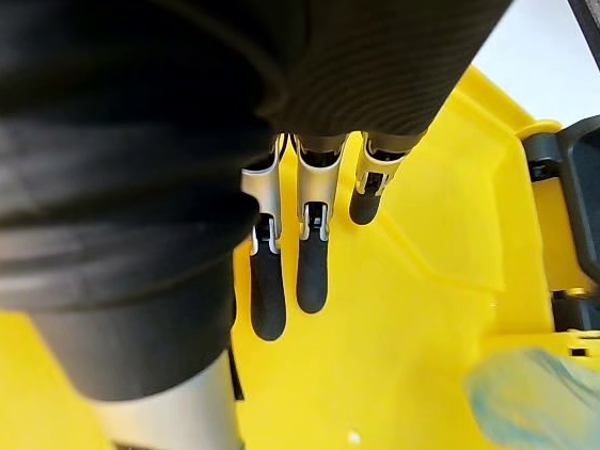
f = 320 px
Find the distance between the point at x=65, y=411 and the camera. I need it in meters.

0.108 m.

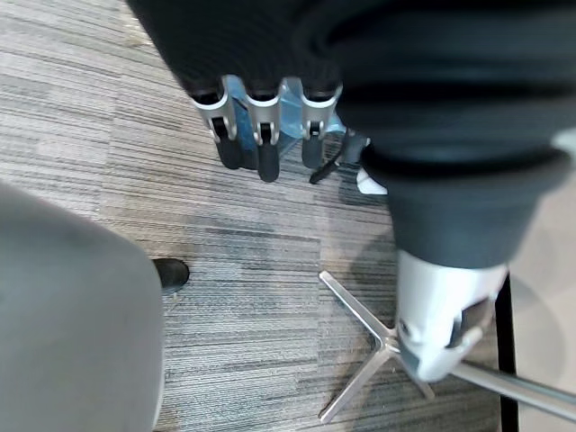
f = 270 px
Find the distance between the point at x=132, y=292 and the camera. I need it in meters.

0.155 m.

